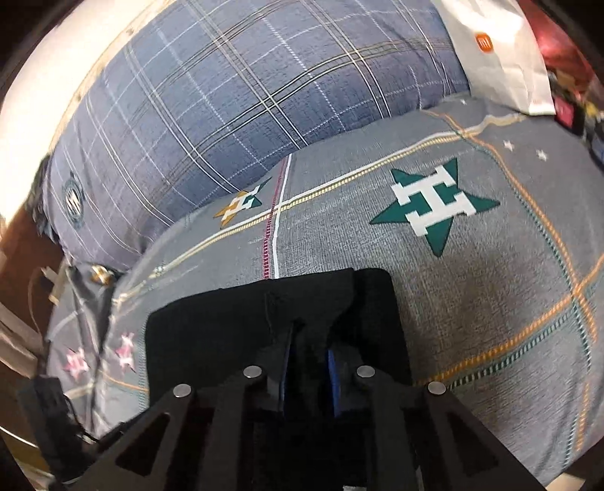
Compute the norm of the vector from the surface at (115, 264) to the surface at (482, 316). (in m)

0.751 m

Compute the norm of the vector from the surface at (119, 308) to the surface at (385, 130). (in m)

0.608 m

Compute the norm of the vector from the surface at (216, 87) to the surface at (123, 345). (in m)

0.461 m

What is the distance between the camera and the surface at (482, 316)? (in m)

0.110 m

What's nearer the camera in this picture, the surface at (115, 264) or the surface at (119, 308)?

the surface at (119, 308)

